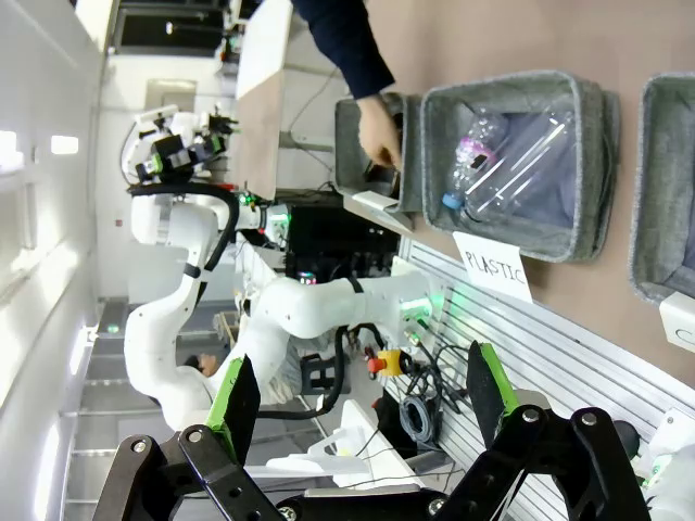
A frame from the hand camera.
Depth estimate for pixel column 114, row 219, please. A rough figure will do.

5291 mm

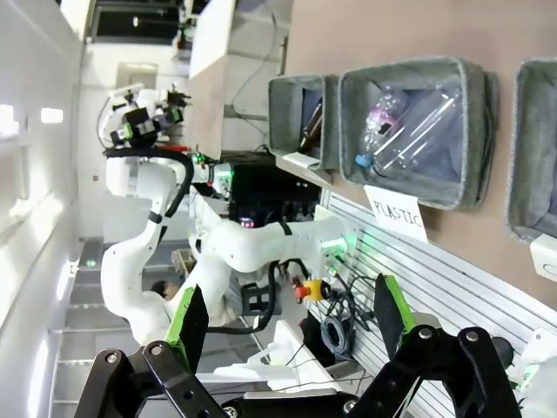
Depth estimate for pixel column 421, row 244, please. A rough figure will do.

714 mm

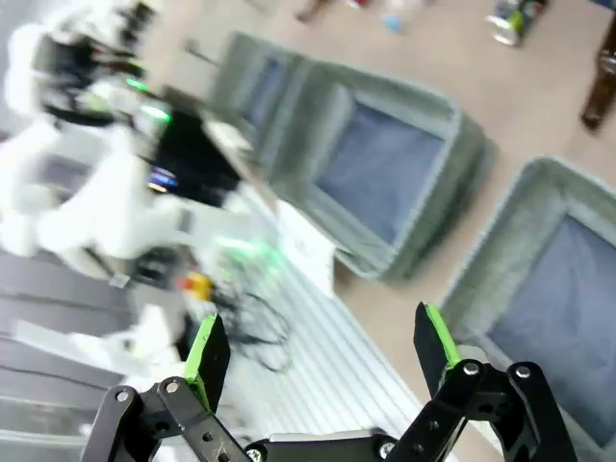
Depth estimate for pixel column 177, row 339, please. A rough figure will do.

1048 mm

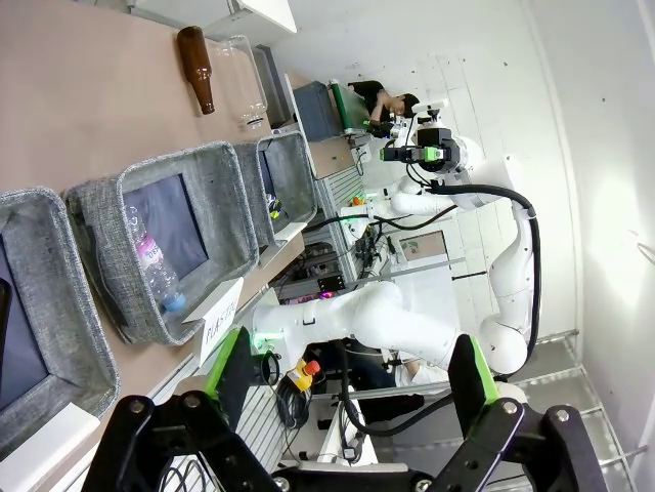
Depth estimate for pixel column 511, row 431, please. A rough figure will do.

83 mm

